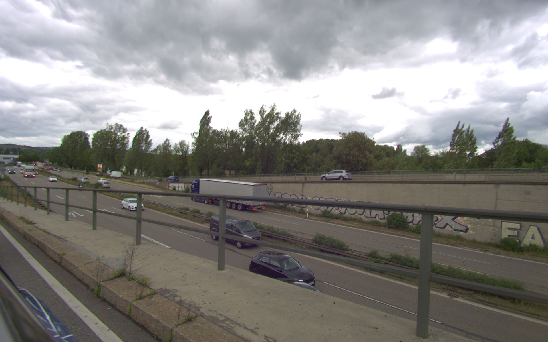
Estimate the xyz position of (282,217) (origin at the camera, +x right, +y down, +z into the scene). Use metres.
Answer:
(1.78, 6.22, 38.60)

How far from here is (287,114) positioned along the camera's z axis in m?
64.3

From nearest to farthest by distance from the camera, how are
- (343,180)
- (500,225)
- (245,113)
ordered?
1. (500,225)
2. (343,180)
3. (245,113)

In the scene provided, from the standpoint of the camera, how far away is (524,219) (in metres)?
25.1

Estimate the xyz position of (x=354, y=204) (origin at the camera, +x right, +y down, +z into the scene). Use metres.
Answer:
(10.60, 4.17, 35.63)

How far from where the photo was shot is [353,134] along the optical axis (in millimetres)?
47319

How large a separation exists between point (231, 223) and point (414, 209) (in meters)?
20.0

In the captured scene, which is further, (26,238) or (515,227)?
(515,227)

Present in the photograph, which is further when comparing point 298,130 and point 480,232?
point 298,130

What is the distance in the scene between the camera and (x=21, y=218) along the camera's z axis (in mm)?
9318

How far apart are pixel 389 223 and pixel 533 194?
12.6m

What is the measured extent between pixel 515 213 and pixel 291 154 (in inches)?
1422

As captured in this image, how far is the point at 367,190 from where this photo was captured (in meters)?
34.5

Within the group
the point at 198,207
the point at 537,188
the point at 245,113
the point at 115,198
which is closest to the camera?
the point at 537,188

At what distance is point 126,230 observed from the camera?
27.4m

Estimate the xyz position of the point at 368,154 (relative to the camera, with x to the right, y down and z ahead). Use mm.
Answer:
(15657, -2411, 44973)

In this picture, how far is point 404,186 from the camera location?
31.7m

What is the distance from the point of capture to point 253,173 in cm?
7501

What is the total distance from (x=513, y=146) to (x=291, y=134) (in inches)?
1722

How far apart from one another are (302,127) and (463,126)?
121 ft

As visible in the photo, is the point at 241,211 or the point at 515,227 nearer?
the point at 515,227

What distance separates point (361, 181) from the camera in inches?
1382

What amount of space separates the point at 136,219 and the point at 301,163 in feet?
107
